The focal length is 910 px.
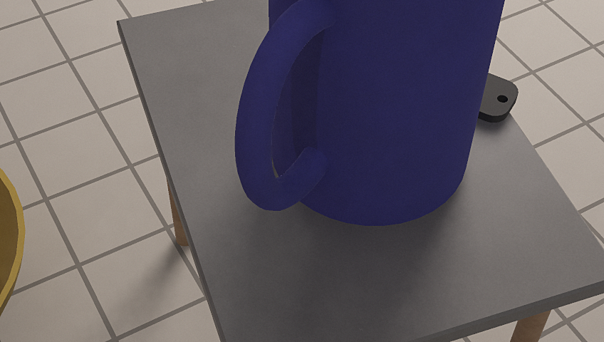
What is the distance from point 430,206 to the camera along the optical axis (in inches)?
12.08

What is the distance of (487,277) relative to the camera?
0.293m

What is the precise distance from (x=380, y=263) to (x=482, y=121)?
7.7 cm

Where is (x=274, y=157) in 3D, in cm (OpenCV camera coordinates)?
(-1.0, -0.5, 31.8)

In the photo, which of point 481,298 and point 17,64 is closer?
point 481,298

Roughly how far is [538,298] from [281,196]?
90 mm

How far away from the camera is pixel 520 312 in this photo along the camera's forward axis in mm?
287

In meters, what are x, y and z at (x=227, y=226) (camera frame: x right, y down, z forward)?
(-0.025, 0.019, 0.305)

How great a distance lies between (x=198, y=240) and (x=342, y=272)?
49 mm

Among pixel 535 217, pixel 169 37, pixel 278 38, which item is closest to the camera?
pixel 278 38

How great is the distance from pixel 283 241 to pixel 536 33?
335mm

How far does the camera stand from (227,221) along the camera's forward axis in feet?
1.005

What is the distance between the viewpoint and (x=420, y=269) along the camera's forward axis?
0.967 ft

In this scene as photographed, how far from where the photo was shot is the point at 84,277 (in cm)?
45.2

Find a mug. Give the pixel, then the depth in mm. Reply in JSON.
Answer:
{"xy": [364, 105], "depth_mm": 263}

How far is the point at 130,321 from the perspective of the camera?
436mm

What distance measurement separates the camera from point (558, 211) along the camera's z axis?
311mm

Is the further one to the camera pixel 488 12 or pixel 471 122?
pixel 471 122
